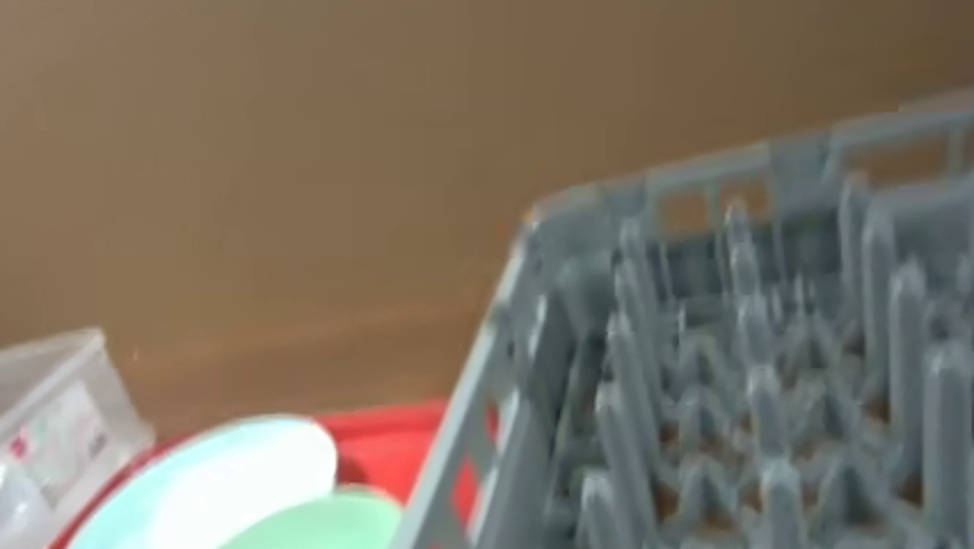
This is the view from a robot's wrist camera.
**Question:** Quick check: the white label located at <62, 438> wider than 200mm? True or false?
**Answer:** false

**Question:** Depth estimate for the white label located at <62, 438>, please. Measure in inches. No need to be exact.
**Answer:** about 20in

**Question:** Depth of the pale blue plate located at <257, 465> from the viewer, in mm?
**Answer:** about 494mm

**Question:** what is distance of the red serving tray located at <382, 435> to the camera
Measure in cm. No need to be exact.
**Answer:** about 48cm

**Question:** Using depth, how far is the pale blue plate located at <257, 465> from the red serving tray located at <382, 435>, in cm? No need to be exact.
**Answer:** about 9cm

